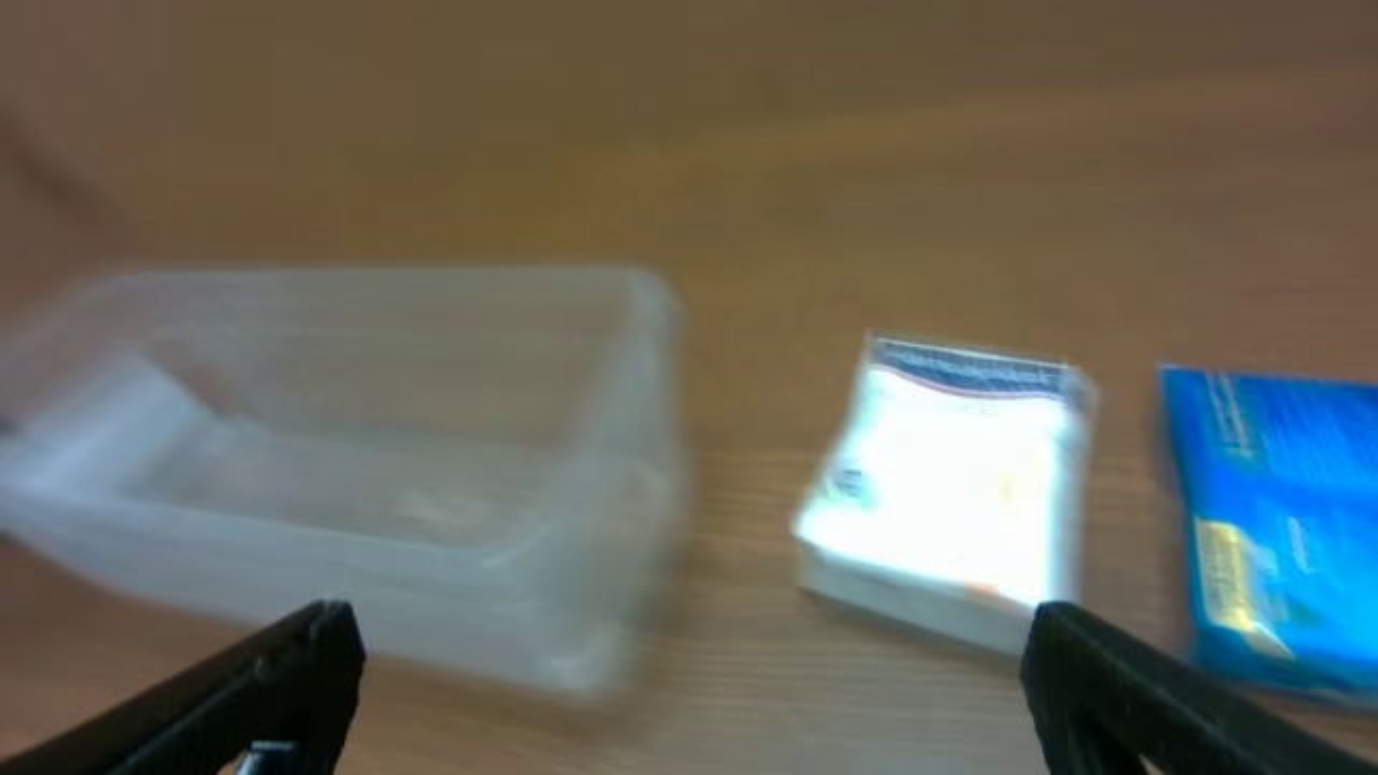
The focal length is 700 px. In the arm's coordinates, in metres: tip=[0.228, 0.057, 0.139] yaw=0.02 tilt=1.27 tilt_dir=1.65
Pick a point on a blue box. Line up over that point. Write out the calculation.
Blue box: pixel (1275, 433)
Going straight down, the gripper lands: below the image
Gap right in the image ≈ 0.179 m
Gap up in the image ≈ 0.116 m
Image right, in the arm's axes = (cos(yaw), sin(yaw)) = (cos(0.02), sin(0.02)) = (1.000, 0.020)
Image up, in the arm's axes = (-sin(yaw), cos(yaw)) = (-0.020, 1.000)
Move = gap right · image right + gap up · image up = 0.179 · (1.000, 0.020) + 0.116 · (-0.020, 1.000) = (0.177, 0.120) m
Goal = tip + move = (0.228, 0.057) + (0.177, 0.120) = (0.405, 0.177) m
Length of the move = √(0.177² + 0.120²) = 0.214 m
Lined up already (within 0.02 m)? 0.214 ≥ 0.02, so no
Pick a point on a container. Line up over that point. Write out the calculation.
Container: pixel (375, 438)
Going straight down, the gripper lands: below the image
Gap right in the image ≈ -0.196 m
Gap up in the image ≈ 0.207 m
Image right, in the arm's axes = (cos(yaw), sin(yaw)) = (cos(0.02), sin(0.02)) = (1.000, 0.020)
Image up, in the arm's axes = (-sin(yaw), cos(yaw)) = (-0.020, 1.000)
Move = gap right · image right + gap up · image up = -0.196 · (1.000, 0.020) + 0.207 · (-0.020, 1.000) = (-0.200, 0.203) m
Goal = tip + move = (0.228, 0.057) + (-0.200, 0.203) = (0.028, 0.260) m
Length of the move = √((-0.200)² + 0.203²) = 0.285 m
Lined up already (within 0.02 m)? 0.285 ≥ 0.02, so no
